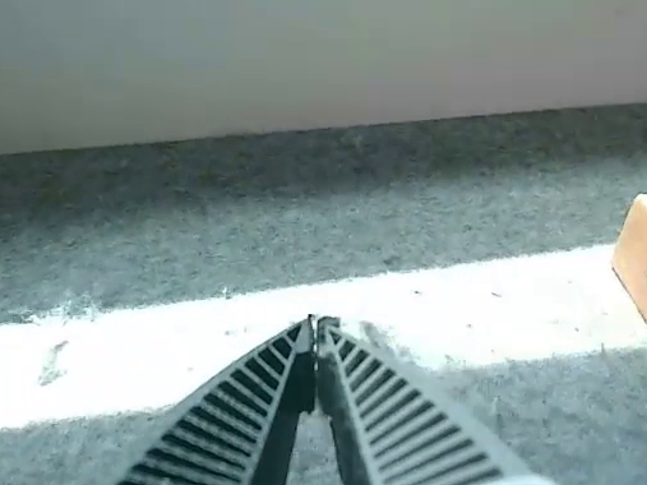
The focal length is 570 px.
pixel 98,61 minus pixel 565,417 depth: 0.162 m
real distance pixel 17,37 to pixel 98,61: 0.051 m
larger camera distance pixel 421,121 or pixel 281,225: pixel 421,121
front-most of pixel 17,37, pixel 333,286: pixel 333,286
depth at pixel 171,337: 0.295 m
